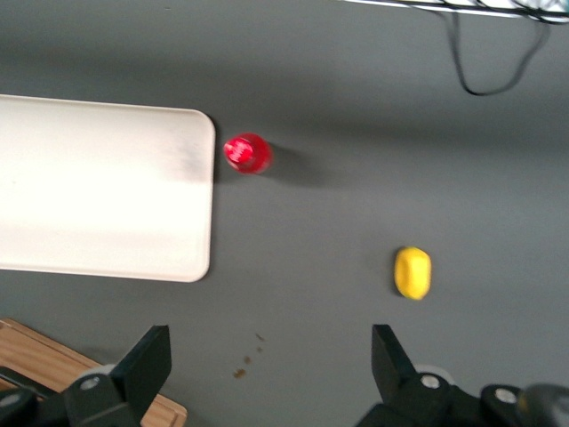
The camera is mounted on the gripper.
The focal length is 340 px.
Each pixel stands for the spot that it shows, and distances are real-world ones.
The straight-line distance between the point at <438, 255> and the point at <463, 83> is 274 mm.
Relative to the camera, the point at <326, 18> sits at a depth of 510 mm.
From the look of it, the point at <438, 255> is 559 mm from the camera.
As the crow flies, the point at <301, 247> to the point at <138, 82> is 357 mm.
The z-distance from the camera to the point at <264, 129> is 527 mm.
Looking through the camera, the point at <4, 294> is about 550 mm away.
